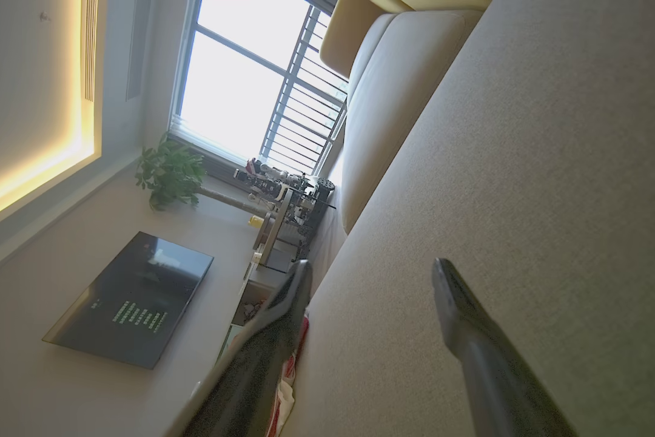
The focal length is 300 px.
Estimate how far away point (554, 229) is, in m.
0.151
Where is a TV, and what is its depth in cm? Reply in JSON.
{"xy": [117, 323], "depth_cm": 213.0}
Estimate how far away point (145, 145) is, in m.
3.697
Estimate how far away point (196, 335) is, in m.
2.401
